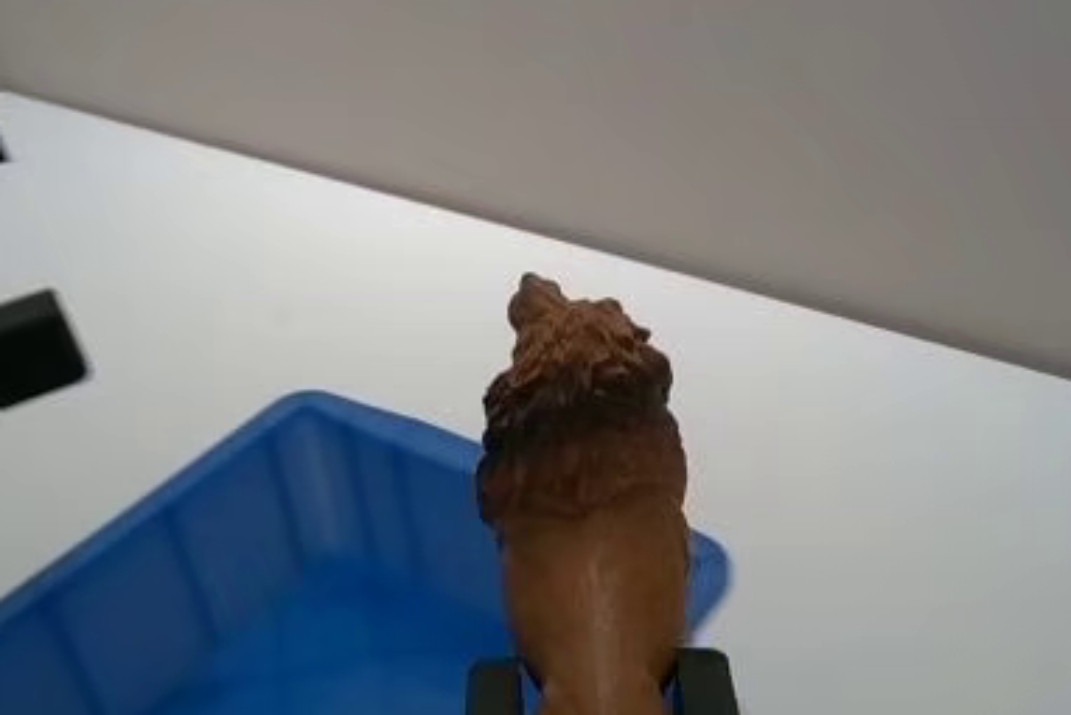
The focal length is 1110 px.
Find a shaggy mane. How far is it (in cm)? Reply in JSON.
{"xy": [578, 393], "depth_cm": 17.0}
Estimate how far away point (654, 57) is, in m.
0.547
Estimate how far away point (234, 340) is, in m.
0.565
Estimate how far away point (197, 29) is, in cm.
71.4
